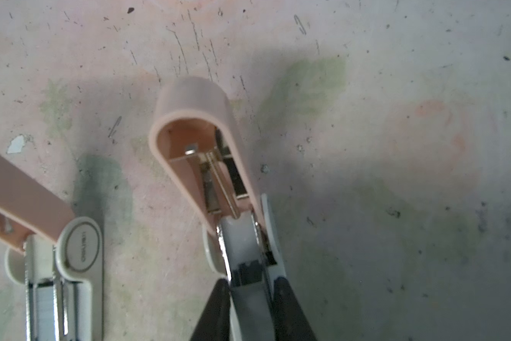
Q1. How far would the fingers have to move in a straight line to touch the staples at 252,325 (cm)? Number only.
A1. 1.1

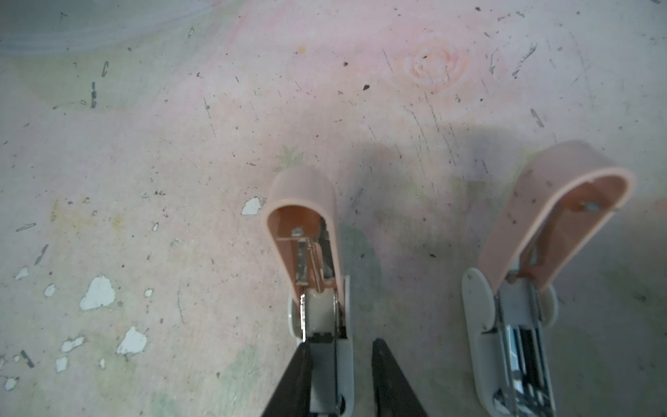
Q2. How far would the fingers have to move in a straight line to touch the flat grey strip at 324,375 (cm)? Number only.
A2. 1.3

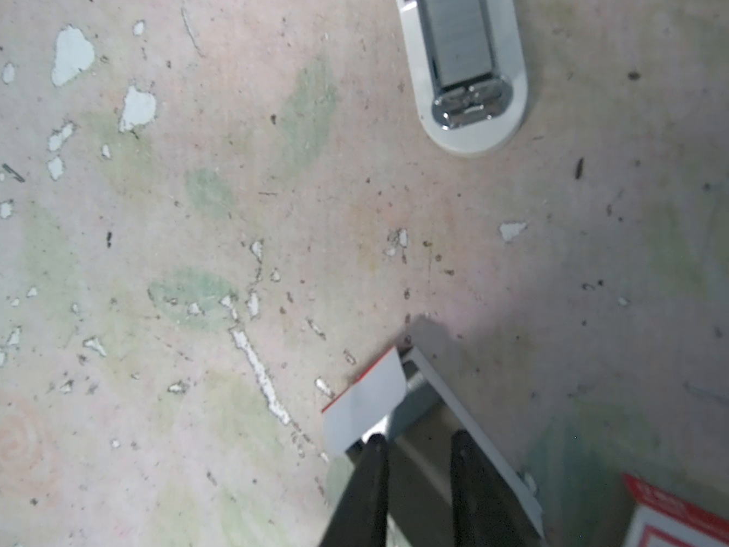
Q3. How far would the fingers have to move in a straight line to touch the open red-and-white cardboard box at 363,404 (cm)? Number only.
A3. 1.7

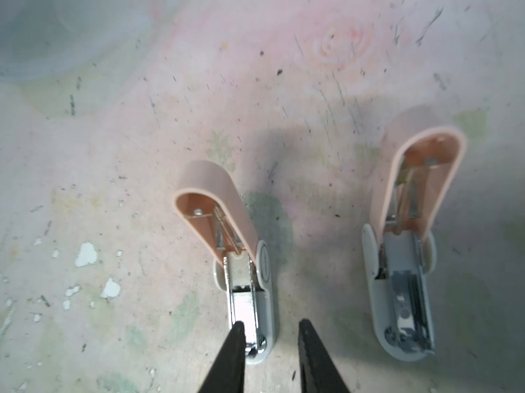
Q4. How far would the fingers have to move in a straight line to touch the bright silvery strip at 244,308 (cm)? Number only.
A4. 3.3

